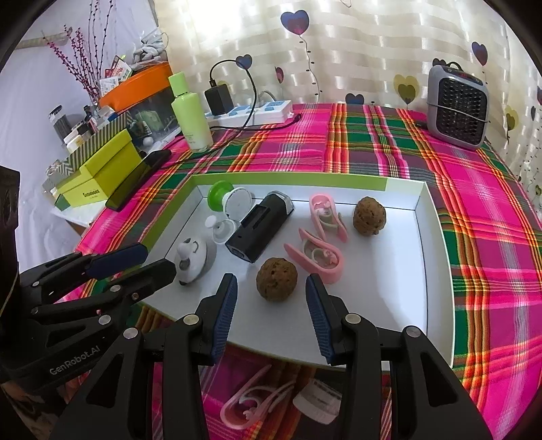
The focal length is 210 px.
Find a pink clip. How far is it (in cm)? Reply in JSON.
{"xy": [322, 259], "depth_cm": 14.4}
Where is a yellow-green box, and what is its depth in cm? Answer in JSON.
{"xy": [108, 167], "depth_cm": 33.1}
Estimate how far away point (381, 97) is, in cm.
36.7
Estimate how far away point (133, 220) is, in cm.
25.8
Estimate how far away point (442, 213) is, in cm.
15.3
